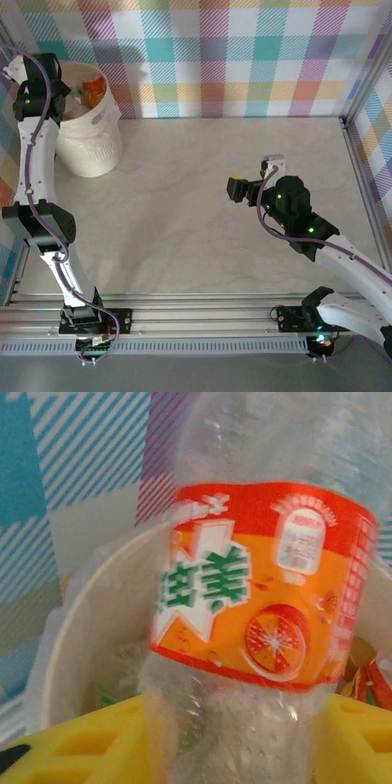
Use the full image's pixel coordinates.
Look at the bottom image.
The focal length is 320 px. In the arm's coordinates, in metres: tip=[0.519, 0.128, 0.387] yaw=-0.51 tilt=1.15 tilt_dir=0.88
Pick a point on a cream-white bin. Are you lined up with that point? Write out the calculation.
Cream-white bin: at (60, 637)
Going straight down, the gripper lands at: (238, 710)
Error right in the picture ~ -0.062 m
Error up in the picture ~ 0.044 m
Picture right, in the arm's axes = (cos(yaw), sin(yaw)) = (cos(-0.51), sin(-0.51)) = (0.873, -0.488)
Picture up, in the arm's axes = (-sin(yaw), cos(yaw)) = (0.488, 0.873)
Move = error right * picture right + error up * picture up = -0.062 * (0.873, -0.488) + 0.044 * (0.488, 0.873) = (-0.033, 0.069) m
Target = tip + move = (0.519, 0.128) + (-0.033, 0.069) = (0.486, 0.197) m
Length of the move = sqrt((-0.033)**2 + 0.069**2) = 0.076 m
Lined up (within 0.02 m)? 0.076 >= 0.02, so no
